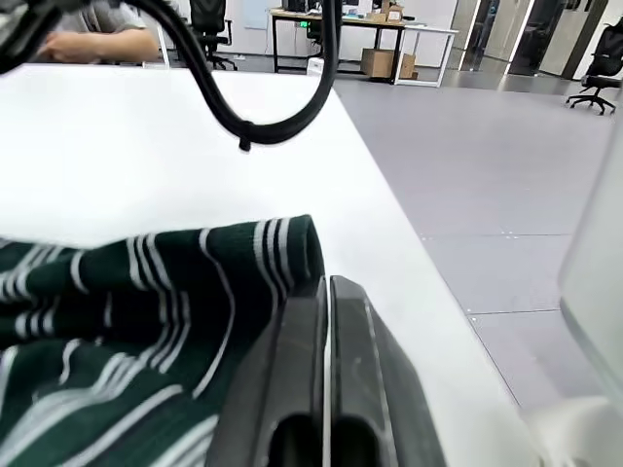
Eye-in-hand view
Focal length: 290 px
Tell which is farther away: the point at (442,284) or the point at (54,443).
the point at (442,284)

Tell which is farther away: the point at (280,251) or the point at (359,262).
the point at (359,262)

Determine the distance from the point at (359,262) to the point at (280,251). In centimeters, please.
11.4cm

If I'm looking through this camera, how far away is the point at (117,397), in centimeters?
11.1cm

Let me know the depth of the point at (24,409). In centimeters, please.
11.2cm

